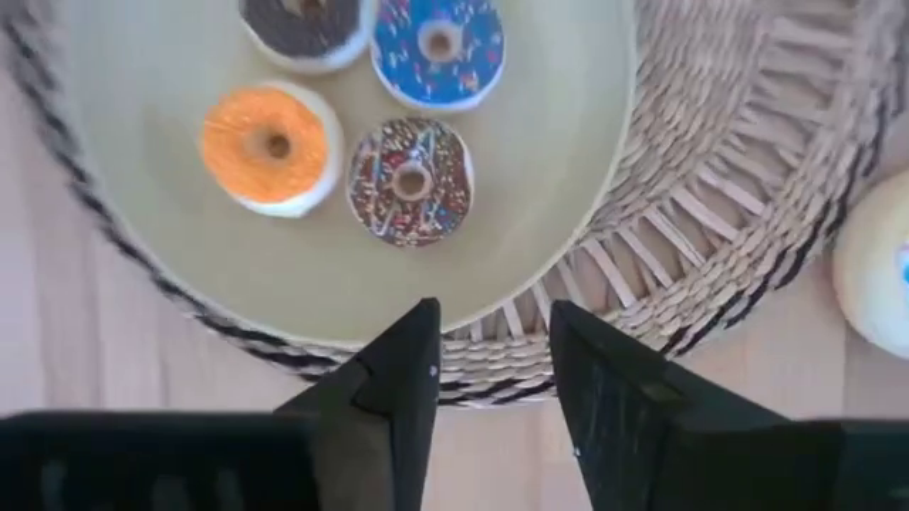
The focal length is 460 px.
> A horizontal line sweeps up the photo from the bottom edge. Which of the sprinkled donut at 412,169 or the blue-iced donut at 441,36 does it touch first?
A: the blue-iced donut
B: the sprinkled donut
B
> In pixel coordinates where y counts downward from the top row, which of the sprinkled donut at 412,169 or the blue-iced donut at 441,36 has the larger y value?
A: the blue-iced donut
B: the sprinkled donut
B
